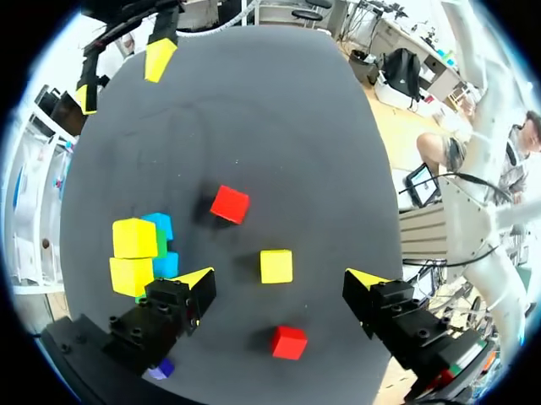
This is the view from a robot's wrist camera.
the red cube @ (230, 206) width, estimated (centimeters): 3
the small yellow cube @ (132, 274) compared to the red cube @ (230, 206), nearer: small yellow cube
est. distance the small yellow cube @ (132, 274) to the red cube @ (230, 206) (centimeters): 11
